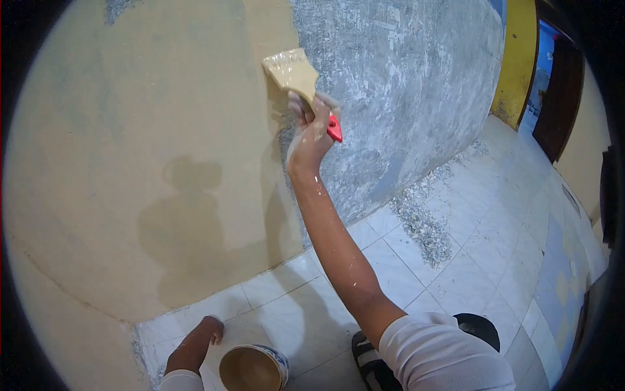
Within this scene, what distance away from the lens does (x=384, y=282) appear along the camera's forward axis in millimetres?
672

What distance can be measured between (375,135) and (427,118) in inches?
12.53

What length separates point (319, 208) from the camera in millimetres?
308

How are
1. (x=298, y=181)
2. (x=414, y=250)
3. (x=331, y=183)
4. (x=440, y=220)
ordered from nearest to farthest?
(x=298, y=181)
(x=331, y=183)
(x=414, y=250)
(x=440, y=220)

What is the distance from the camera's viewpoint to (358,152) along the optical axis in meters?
0.574

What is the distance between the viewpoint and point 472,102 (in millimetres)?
806

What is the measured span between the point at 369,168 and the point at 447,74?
0.532 m

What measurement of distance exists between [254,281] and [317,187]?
58.3 cm

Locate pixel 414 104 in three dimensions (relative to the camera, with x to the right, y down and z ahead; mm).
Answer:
(353, -314, 559)

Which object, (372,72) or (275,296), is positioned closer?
(372,72)

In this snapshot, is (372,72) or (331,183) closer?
(372,72)

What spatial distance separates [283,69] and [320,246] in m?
0.306

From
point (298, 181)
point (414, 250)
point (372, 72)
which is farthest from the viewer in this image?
point (414, 250)

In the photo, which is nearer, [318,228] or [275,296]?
[318,228]

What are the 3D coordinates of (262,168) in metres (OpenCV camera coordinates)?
(-0.105, -0.064, 0.429)

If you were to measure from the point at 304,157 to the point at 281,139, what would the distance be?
0.501 ft

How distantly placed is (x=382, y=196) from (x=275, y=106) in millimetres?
653

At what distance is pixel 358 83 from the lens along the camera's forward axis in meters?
0.407

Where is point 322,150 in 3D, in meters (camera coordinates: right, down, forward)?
(0.017, -0.068, 0.285)

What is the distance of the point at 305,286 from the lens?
0.695 m

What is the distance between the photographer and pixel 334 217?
0.311m

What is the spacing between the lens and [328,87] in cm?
38.0

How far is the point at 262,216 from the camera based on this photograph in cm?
52.5
